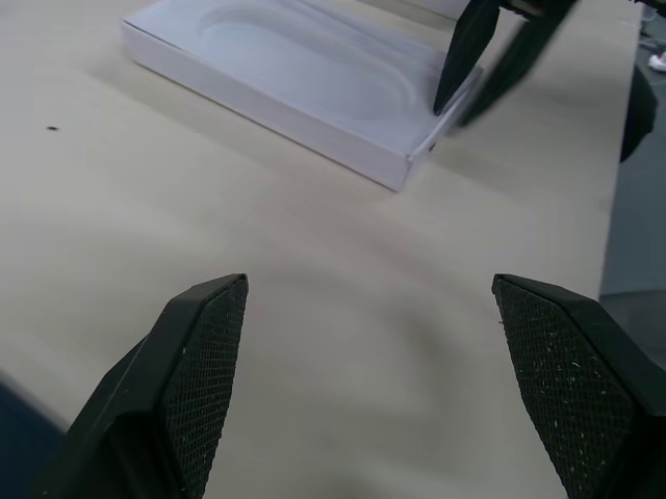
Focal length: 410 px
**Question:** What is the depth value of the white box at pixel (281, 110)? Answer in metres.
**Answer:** about 0.195 metres

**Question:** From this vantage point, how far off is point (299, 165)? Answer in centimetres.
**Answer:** about 19.5 centimetres

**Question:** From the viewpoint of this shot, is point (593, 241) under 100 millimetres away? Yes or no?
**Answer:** no

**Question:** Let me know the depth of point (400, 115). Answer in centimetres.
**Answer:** about 19.8 centimetres

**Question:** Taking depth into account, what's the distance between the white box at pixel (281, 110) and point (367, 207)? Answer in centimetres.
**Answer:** about 6.3 centimetres

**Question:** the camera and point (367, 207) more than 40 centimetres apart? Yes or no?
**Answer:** no

